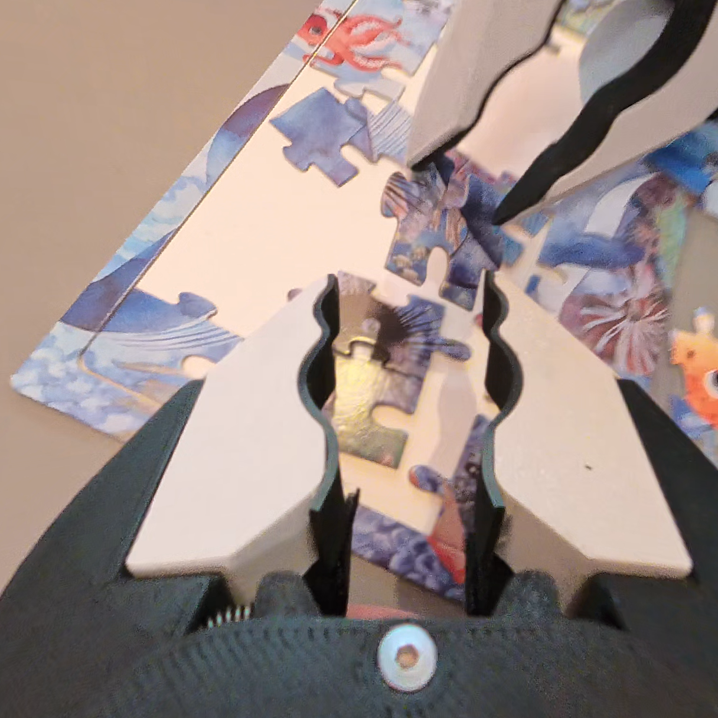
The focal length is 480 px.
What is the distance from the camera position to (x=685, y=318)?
19.8cm

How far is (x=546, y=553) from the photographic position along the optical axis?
2.54 inches

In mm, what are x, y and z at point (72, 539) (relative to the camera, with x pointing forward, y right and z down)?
(72, -38, 24)

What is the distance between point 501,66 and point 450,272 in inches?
3.79

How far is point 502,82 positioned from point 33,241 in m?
0.22

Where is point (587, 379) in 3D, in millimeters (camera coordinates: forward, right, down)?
(88, 45, 4)

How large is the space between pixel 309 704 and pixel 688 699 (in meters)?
0.04

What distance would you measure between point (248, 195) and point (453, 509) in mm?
152

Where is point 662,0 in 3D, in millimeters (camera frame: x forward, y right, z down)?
(120, 87, -103)

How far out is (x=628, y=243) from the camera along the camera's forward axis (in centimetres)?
20.8

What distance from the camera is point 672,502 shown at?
6.6cm

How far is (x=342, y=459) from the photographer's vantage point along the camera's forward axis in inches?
6.94

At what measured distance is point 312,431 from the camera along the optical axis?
0.273 feet

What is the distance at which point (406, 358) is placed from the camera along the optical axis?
0.19 m

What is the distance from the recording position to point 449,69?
0.12m

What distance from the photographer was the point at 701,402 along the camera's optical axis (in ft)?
0.61

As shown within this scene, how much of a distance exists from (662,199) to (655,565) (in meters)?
0.22
